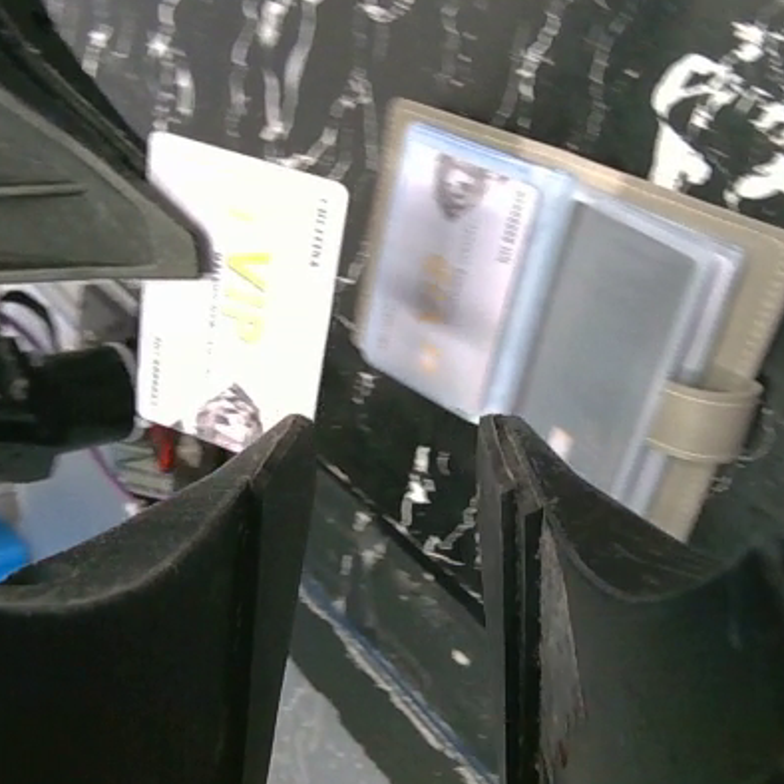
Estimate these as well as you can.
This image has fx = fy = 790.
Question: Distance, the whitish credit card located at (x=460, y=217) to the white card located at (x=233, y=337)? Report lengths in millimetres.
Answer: 97

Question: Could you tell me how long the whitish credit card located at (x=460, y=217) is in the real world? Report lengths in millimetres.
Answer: 91

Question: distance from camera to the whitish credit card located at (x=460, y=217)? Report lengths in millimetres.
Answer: 271

